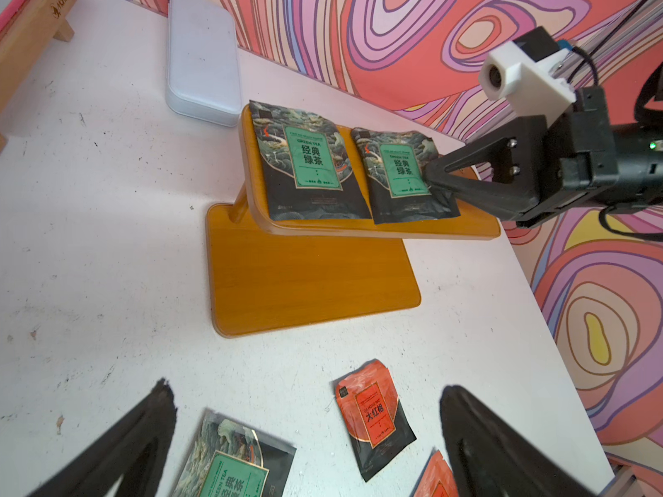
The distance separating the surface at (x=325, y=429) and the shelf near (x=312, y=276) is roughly 15 centimeters.
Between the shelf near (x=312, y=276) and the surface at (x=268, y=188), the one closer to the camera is the surface at (x=268, y=188).
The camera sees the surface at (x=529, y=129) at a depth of 22 centimeters.
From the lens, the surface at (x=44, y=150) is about 23 centimeters away.
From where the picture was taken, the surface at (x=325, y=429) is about 28 centimeters away.
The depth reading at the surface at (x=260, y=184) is 17 centimeters.
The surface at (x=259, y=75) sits 43 centimeters from the camera.
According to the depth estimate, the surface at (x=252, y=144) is 18 centimeters from the camera.
